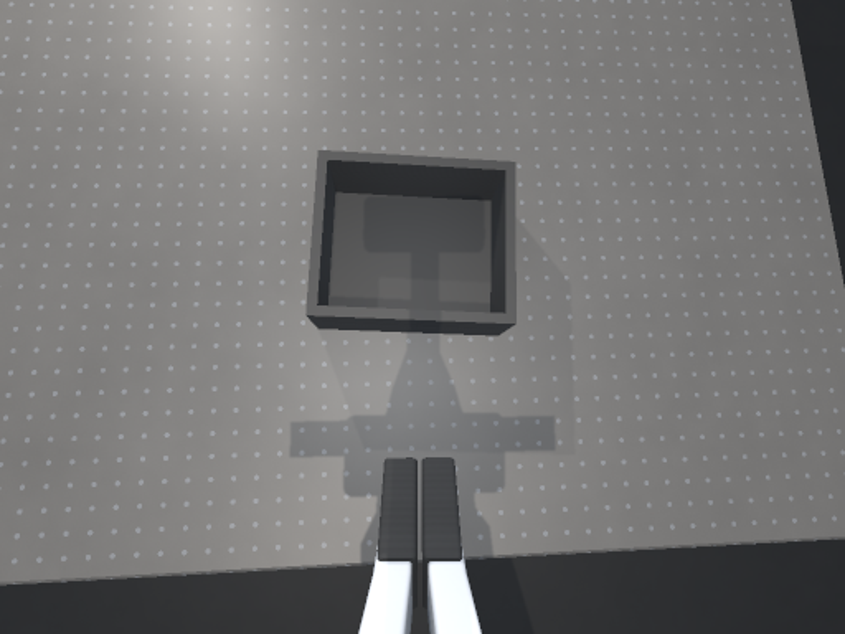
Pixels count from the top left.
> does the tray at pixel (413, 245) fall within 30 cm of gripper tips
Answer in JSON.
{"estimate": true}
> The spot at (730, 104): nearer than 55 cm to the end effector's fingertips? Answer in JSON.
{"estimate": true}
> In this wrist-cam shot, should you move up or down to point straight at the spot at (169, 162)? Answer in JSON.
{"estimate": "up"}
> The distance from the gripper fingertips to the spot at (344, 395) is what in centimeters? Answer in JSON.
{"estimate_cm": 17.9}
